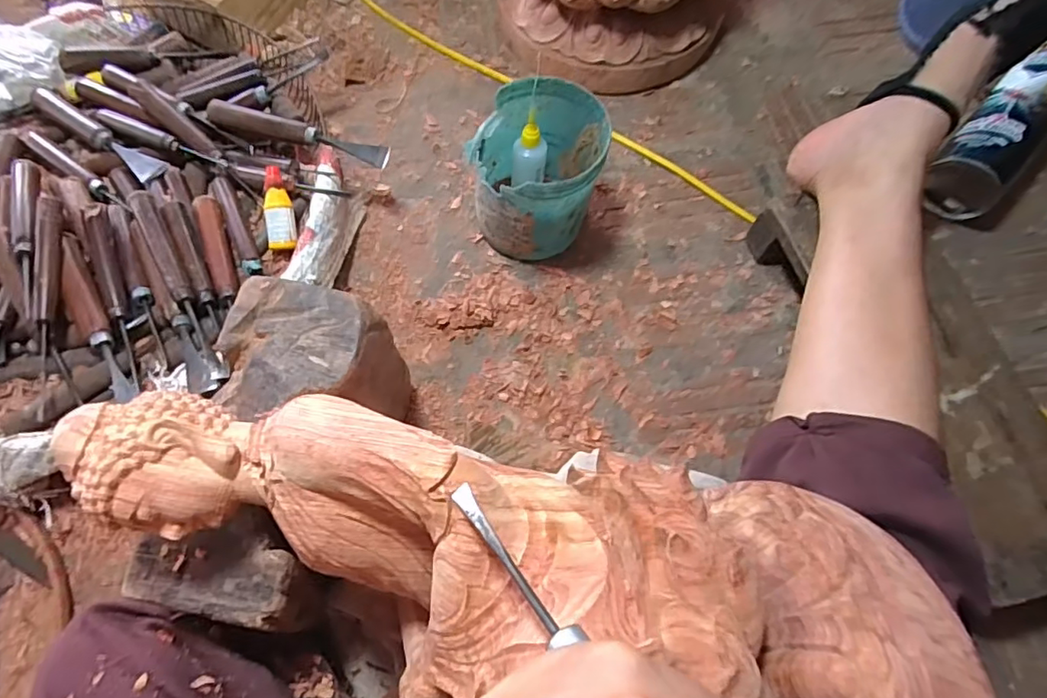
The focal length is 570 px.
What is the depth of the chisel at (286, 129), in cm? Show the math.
Edges: (205, 110), (388, 159)
Real span ≈ 18.0 cm
Apparent span = √((388 − 205)² + (159 − 110)²) = 189 px
Depth = focal length × real span / apparent span = 570 × 18.0 / 189 = 54.3 cm
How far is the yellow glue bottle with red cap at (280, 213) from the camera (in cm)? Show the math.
Edges: (273, 165), (284, 251)
Real span ≈ 7.8 cm
Apparent span = √((284 − 273)² + (251 − 165)²) = 87 px
Depth = focal length × real span / apparent span = 570 × 7.8 / 87 = 51.1 cm
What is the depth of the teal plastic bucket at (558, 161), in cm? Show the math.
Edges: (538, 76), (538, 260)
Real span ≈ 16.7 cm
Apparent span = 260 − 76 = 184 px
Depth = focal length × real span / apparent span = 570 × 16.7 / 184 = 51.7 cm
